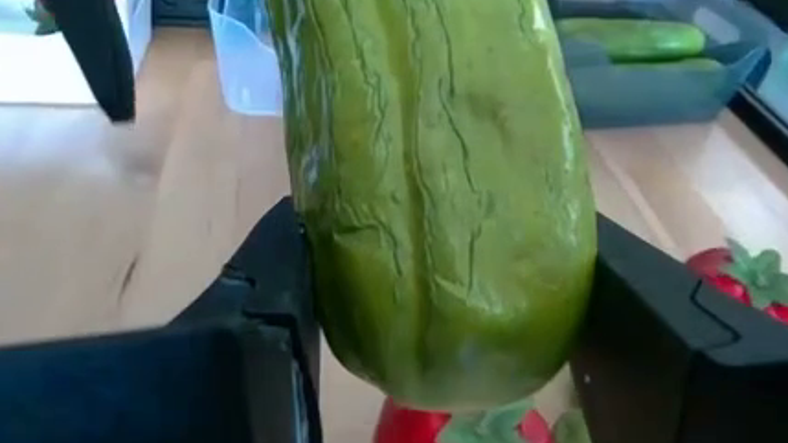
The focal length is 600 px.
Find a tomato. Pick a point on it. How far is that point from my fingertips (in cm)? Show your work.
Where the fingertips would meet: pixel (451, 241), depth: about 10.9 cm
Tomato: pixel (423, 440), depth: about 20.5 cm
Forward = object depth - fingertip depth = 20.5 - 10.9 = 9.6 cm
Right of the fingertips: about 0.0 cm
Down from the fingertips: about 8.4 cm
Total distance = sqrt(forward^2 + right^2 + down^2) = sqrt(9.6^2 + 0.0^2 + 8.4^2) = 12.8 cm
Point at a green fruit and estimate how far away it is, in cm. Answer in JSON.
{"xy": [636, 39], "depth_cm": 48.5}
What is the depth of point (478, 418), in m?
0.212
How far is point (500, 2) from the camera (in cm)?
9.1
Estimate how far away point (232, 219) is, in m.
0.359
